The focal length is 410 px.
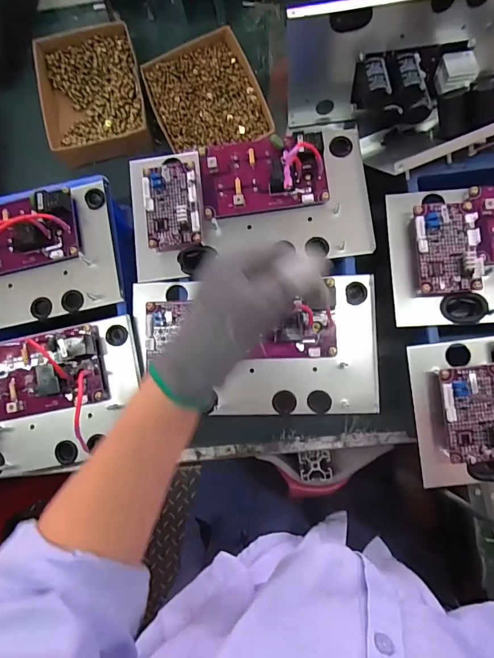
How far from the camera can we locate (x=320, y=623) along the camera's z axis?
0.902 feet

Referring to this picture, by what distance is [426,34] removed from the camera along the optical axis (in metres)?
0.516

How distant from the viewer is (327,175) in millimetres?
457

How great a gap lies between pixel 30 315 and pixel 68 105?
1.113 ft

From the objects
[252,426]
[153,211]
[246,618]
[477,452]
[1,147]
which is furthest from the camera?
[1,147]

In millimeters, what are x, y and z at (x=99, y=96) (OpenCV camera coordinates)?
(-214, -336, 595)

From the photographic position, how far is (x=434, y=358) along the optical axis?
1.393ft

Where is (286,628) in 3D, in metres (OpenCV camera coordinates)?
(0.025, 0.190, 0.261)

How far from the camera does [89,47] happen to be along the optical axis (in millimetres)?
594

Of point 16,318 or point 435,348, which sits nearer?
point 435,348

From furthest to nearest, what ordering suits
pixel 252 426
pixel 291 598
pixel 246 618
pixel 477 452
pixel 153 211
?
1. pixel 252 426
2. pixel 153 211
3. pixel 477 452
4. pixel 291 598
5. pixel 246 618

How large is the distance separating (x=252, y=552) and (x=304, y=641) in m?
0.181

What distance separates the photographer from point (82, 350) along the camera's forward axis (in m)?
0.432

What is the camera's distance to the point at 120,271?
0.468 meters

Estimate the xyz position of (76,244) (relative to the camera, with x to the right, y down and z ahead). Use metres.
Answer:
(-0.194, -0.097, 0.469)

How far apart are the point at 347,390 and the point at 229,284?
0.234 meters

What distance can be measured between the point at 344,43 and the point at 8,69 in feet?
1.603

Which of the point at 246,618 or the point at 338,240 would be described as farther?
the point at 338,240

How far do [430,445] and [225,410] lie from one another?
21.9 cm

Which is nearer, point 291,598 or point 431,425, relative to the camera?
point 291,598

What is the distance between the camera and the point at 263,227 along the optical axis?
0.464 metres

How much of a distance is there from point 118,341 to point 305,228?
24.2 centimetres

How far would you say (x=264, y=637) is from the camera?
9.72 inches
